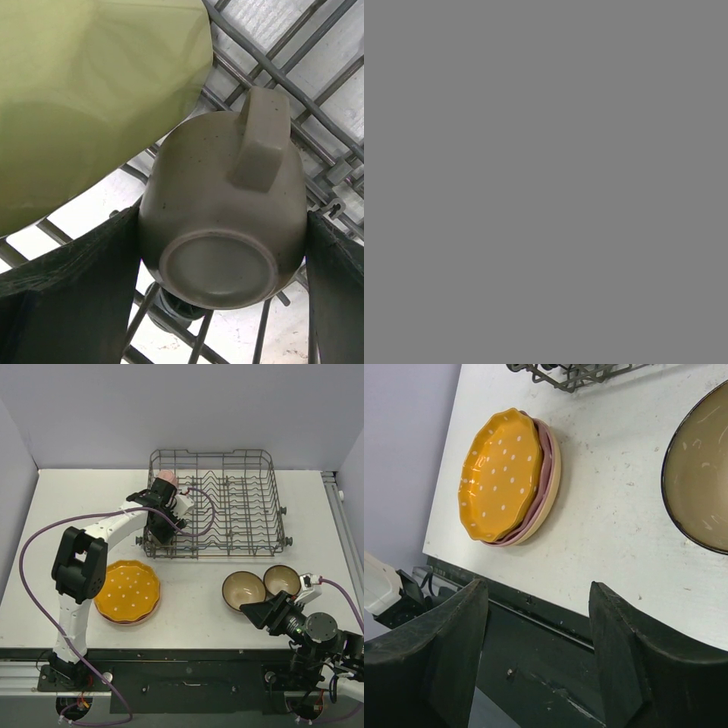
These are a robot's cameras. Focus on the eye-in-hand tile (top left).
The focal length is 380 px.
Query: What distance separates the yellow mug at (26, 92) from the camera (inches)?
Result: Approximately 2.8 in
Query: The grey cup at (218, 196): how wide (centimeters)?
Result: Approximately 5.5 cm
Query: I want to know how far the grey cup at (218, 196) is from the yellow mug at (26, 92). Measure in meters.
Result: Approximately 0.059 m
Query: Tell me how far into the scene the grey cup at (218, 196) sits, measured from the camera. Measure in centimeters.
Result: Approximately 11.2 cm
